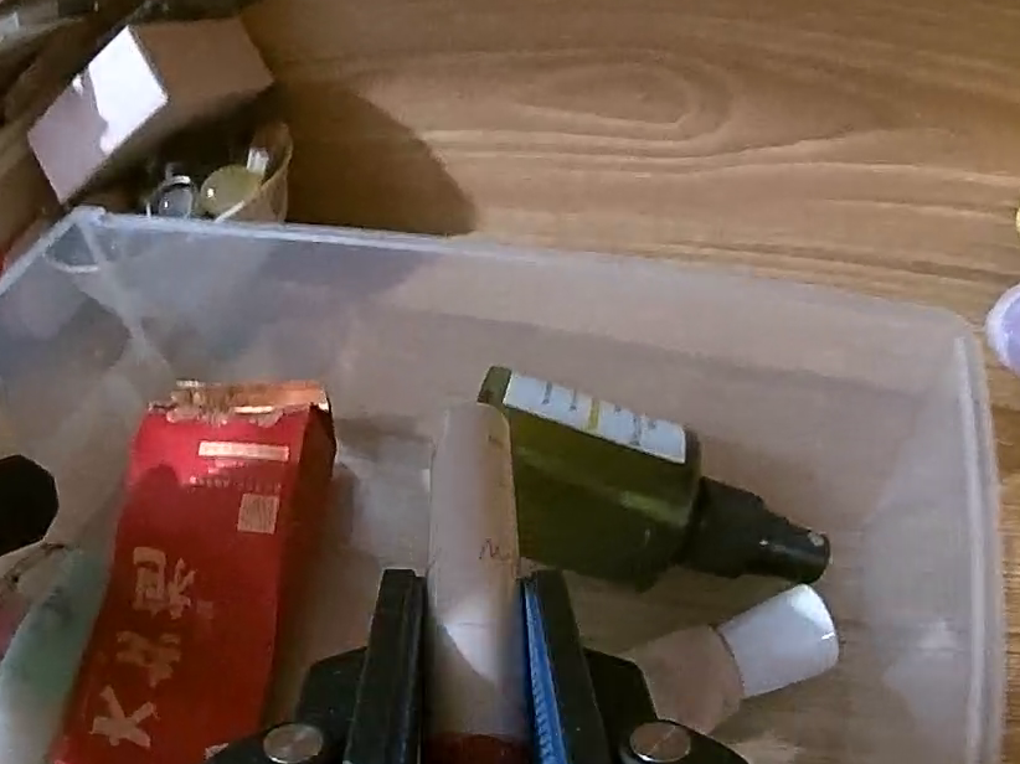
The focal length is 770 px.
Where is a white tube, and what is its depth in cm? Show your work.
Position in the image: (473, 690)
Edge pixels: (427, 636), (523, 636)
Size in pixels = 523 - 427 = 96 px
Real size ≈ 1.3 cm
Distance = focal length × real size / size in pixels = 770 × 1.3 / 96 = 10.4 cm
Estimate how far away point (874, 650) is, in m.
0.160
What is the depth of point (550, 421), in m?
0.165
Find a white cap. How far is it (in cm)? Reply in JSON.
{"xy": [783, 639], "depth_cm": 14.8}
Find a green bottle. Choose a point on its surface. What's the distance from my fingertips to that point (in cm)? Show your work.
Where the fingertips would meet: pixel (468, 620), depth ≈ 12.9 cm
Green bottle: pixel (617, 500), depth ≈ 16.3 cm
Forward = object depth - fingertip depth = 16.3 - 12.9 = 3.4 cm
Right of the fingertips ≈ 3.2 cm
Down from the fingertips ≈ -1.7 cm
Total distance = √(forward² + right² + down²) = √(3.4² + 3.2² + (-1.7)²) = 5.0 cm
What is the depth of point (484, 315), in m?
0.186
